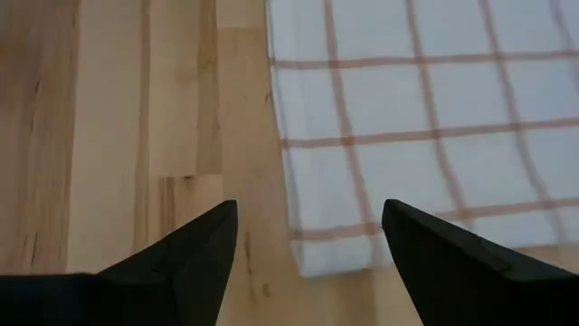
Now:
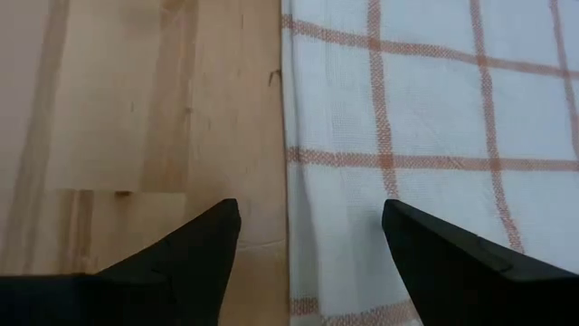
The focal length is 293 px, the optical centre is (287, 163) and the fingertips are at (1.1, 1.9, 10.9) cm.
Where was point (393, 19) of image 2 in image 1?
[347, 44]
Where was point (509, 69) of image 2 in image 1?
[445, 62]
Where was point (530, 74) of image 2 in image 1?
[464, 63]
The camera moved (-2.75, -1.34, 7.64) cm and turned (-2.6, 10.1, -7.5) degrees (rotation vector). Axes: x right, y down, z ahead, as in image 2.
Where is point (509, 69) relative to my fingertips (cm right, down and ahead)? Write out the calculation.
Same point in image 1: (445, 62)
Lens distortion: small
With the camera's turn undone = (445, 62) rotated by (2.6, -10.1, 7.5) degrees = (397, 72)
Shift in x = 397 - 509 = -112 px
Pixels from centre = 397 - 287 = 110 px
Depth = (focal length * move right - pixels from centre * move ahead) / shift = (293 * (-2.75) - 110 * 7.64) / (-112) = (-805.75 - 840.4) / (-112) = -1646.15 / (-112) = 14.7 cm
Right of the camera ~ 11.3 cm
Down from the camera ~ -4.8 cm
From the fingertips = (right, down, depth) - fingertips = (11.3, -4.8, 14.7) - (1.1, 1.9, 10.9) = (10.2, -6.7, 3.8) cm
Between the fingers? no
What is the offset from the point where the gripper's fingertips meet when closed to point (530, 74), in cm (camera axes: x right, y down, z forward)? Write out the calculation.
Same point in image 1: (464, 63)
Lens distortion: small
With the camera's turn undone = (464, 63) rotated by (2.6, -10.1, 7.5) degrees = (413, 77)
Shift in x = 413 - 530 = -117 px
Pixels from centre = 413 - 287 = 126 px
Depth = (focal length * move right - pixels from centre * move ahead) / shift = (293 * (-2.75) - 126 * 7.64) / (-117) = (-805.75 - 962.64) / (-117) = -1768.39 / (-117) = 15.1 cm
Right of the camera ~ 12.7 cm
Down from the camera ~ -4.7 cm
From the fingertips = (right, down, depth) - fingertips = (12.7, -4.7, 15.1) - (1.1, 1.9, 10.9) = (11.6, -6.6, 4.2) cm
Between the fingers? no
